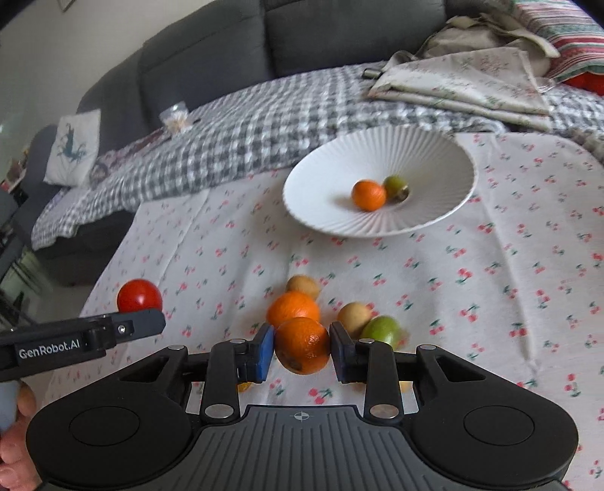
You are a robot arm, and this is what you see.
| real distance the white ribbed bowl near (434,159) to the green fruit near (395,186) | 7 centimeters |
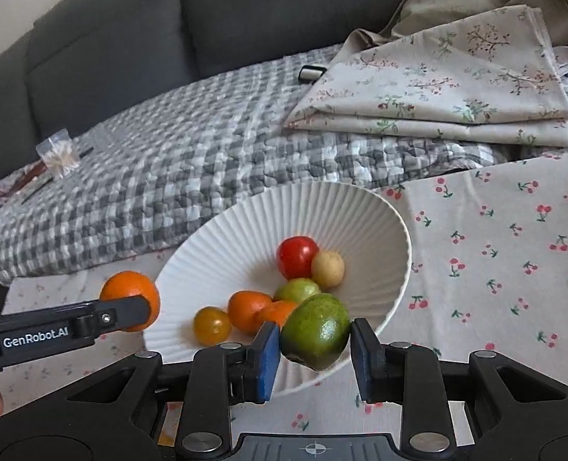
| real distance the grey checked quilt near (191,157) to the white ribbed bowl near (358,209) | 24 centimeters |
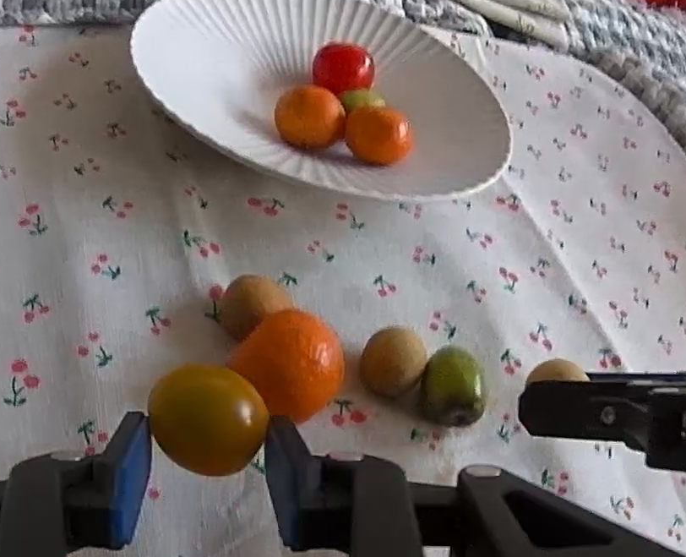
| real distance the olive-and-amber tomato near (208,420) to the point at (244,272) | 14 centimeters |
